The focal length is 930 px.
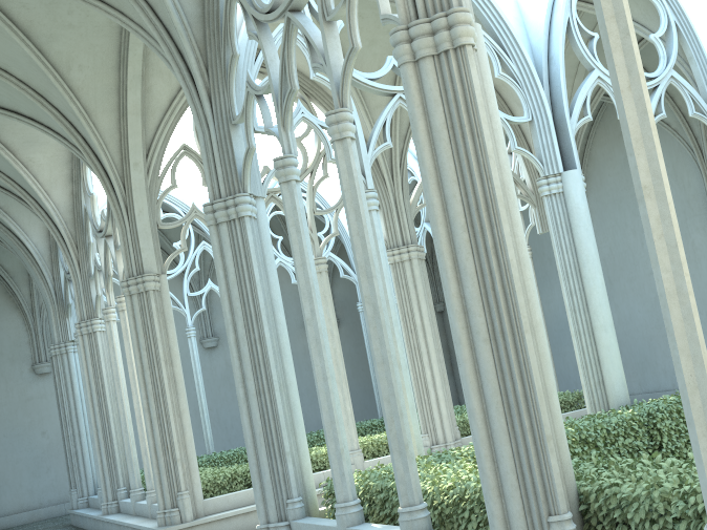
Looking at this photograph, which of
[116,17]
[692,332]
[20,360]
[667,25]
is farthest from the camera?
[20,360]

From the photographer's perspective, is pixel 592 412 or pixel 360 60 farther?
pixel 360 60

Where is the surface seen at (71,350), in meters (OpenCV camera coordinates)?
(-6.31, 1.91, 21.43)

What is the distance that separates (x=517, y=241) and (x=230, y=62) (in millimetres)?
5066

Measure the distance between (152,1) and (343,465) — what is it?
5455mm

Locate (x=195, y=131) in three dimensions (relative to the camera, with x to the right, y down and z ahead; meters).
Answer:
(-2.55, -2.16, 15.35)

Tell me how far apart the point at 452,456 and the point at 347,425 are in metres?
5.81

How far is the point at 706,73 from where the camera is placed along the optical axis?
13802 millimetres

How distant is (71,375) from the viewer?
21349 millimetres

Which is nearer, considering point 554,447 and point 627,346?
point 554,447

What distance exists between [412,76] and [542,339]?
1.93m

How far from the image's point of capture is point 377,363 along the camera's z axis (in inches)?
294

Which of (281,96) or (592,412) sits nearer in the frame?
(281,96)

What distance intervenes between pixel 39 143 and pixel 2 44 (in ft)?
13.8

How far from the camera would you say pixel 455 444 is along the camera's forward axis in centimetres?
1592

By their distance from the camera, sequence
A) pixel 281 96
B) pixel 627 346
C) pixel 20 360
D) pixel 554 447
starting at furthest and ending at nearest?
1. pixel 20 360
2. pixel 627 346
3. pixel 281 96
4. pixel 554 447

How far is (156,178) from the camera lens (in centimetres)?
1493

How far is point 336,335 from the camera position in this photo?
51.1ft

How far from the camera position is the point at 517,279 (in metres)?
5.79

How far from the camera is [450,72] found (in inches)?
237

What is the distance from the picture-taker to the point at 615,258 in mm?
23209

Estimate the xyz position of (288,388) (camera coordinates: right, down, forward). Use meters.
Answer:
(-0.69, 1.34, 10.12)

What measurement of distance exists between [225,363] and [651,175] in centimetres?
2409
